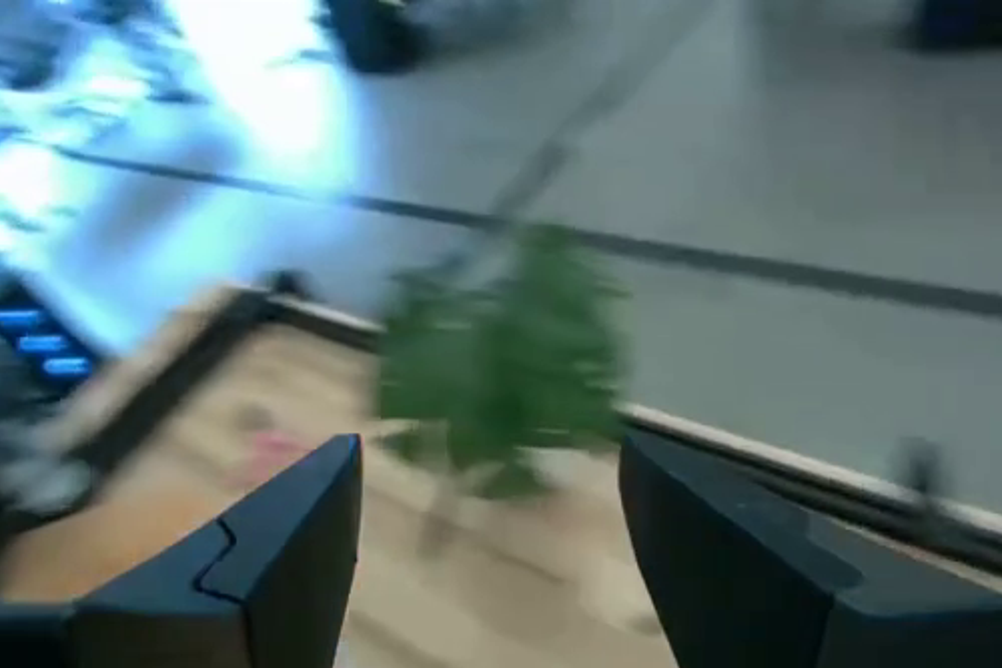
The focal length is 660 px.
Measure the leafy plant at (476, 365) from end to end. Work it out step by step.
True span ≈ 15.6 cm
Endpoints: (379, 373), (619, 355)
Span in the image = √((619 - 379)² + (373 - 355)²) = 241 px
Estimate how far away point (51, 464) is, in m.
0.731
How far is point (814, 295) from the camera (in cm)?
171.5
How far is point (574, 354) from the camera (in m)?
0.390
